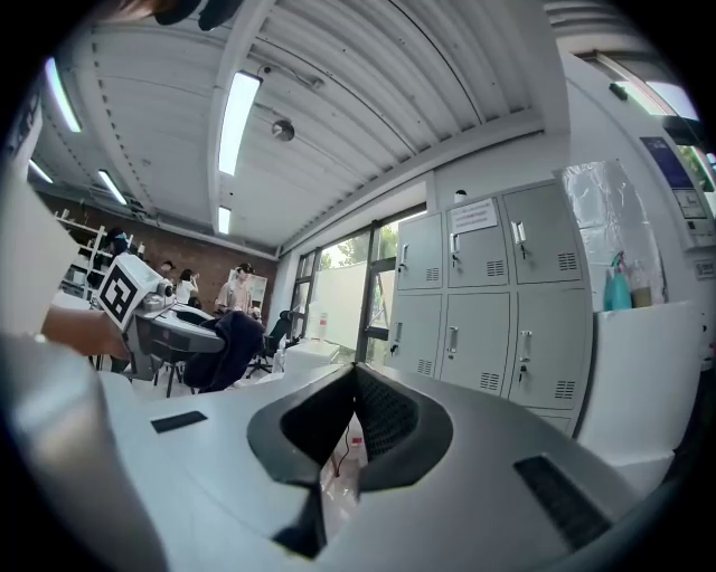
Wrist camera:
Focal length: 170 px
Does the lockers at 492,292 appear closer to the camera than point 405,226 in this picture?
Yes.
Is point 474,220 nearer the camera than point 355,197, or is it the reverse?
Point 474,220.
Is it point 255,259 or point 288,219 that's closer to the camera?
Point 288,219.
So is point 303,211 further from the camera than 530 centimetres, would you say?
No.
Is the gap between the camera and point 235,245 smaller than 650 centimetres?
Yes.
Say how far the lockers at 492,292 is from point 303,211.
About 305 centimetres.
how far is it point 288,219 to point 255,259
About 198 centimetres.
